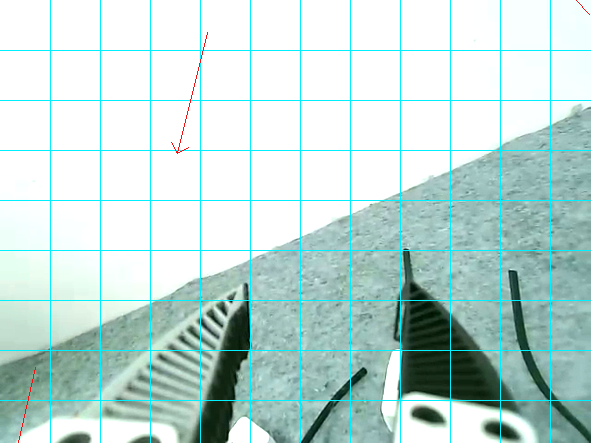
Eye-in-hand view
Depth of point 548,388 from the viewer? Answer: 0.230 m.
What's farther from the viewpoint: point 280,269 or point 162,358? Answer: Point 280,269.
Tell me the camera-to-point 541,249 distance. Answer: 0.325 m.
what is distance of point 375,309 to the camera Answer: 0.340 m.
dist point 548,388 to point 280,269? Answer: 0.273 m.
